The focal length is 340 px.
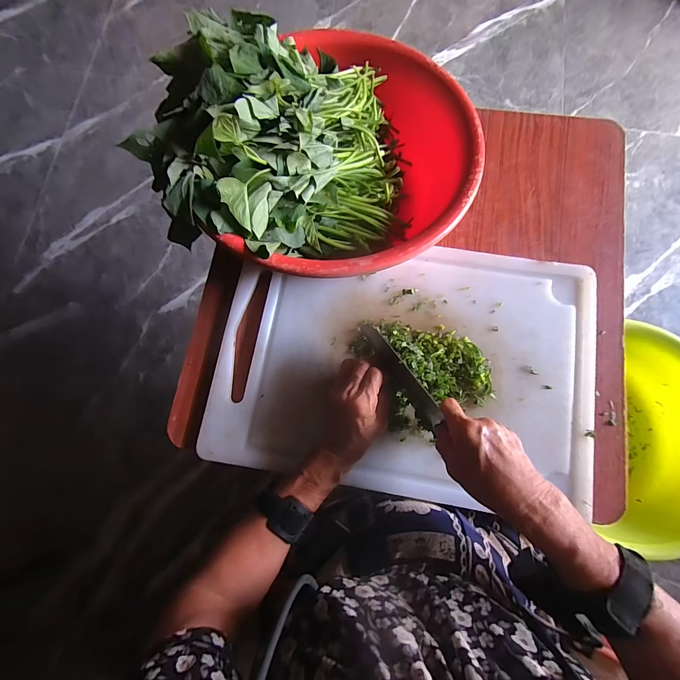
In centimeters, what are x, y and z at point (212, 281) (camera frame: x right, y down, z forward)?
(-18.0, -8.3, 47.2)

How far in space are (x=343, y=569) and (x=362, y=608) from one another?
0.314 feet

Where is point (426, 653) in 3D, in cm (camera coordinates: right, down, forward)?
(5.4, 19.8, 21.4)

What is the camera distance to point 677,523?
0.548 metres

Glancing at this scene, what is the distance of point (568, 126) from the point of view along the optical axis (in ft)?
1.680

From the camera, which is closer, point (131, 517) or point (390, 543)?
point (390, 543)

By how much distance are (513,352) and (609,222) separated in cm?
24.7

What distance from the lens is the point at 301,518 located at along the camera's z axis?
0.349 meters

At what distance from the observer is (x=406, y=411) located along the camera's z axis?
422 mm

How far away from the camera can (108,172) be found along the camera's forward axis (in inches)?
39.41

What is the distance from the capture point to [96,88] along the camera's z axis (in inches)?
41.18

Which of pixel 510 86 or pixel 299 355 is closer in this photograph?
pixel 299 355

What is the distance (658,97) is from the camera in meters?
1.064

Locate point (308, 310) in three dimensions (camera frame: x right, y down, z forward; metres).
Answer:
(-0.044, -0.040, 0.462)

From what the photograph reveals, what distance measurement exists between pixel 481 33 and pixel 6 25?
5.148 ft

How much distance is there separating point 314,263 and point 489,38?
1.302m

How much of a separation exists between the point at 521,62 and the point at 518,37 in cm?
9.8

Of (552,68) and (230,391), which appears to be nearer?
(230,391)

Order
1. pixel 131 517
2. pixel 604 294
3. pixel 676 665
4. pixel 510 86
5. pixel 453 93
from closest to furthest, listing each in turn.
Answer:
1. pixel 676 665
2. pixel 453 93
3. pixel 604 294
4. pixel 131 517
5. pixel 510 86

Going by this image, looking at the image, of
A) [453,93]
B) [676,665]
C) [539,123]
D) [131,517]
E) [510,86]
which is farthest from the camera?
[510,86]

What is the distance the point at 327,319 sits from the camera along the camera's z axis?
18.01 inches

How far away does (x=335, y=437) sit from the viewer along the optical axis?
1.326ft

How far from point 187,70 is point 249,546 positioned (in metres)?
0.520
